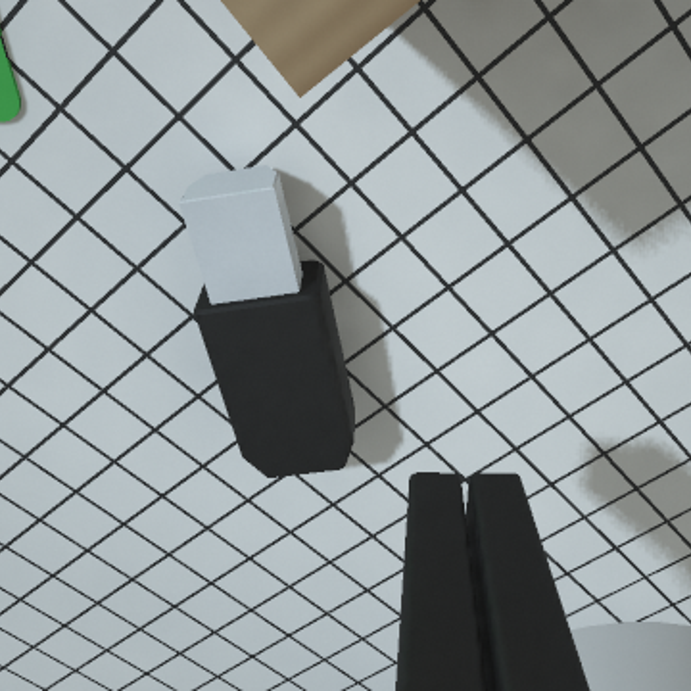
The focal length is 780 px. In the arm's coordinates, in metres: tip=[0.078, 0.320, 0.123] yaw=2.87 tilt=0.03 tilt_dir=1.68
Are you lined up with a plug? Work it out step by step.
Plug: pixel (269, 327)
Going straight down, the gripper lands at: (437, 322)
Gap right in the image ≈ -0.026 m
Gap up in the image ≈ 0.006 m
Image right, in the arm's axes = (cos(yaw), sin(yaw)) = (cos(2.87), sin(2.87)) = (-0.963, 0.268)
Image up, in the arm's axes = (-sin(yaw), cos(yaw)) = (-0.268, -0.963)
Move = gap right · image right + gap up · image up = -0.026 · (-0.963, 0.268) + 0.006 · (-0.268, -0.963) = (0.023, -0.013) m
Target = tip + move = (0.078, 0.320) + (0.023, -0.013) = (0.101, 0.307) m
Distance to move = √(0.023² + (-0.013)²) = 0.026 m
Lined up (within 0.02 m)? 0.026 ≥ 0.02, so no
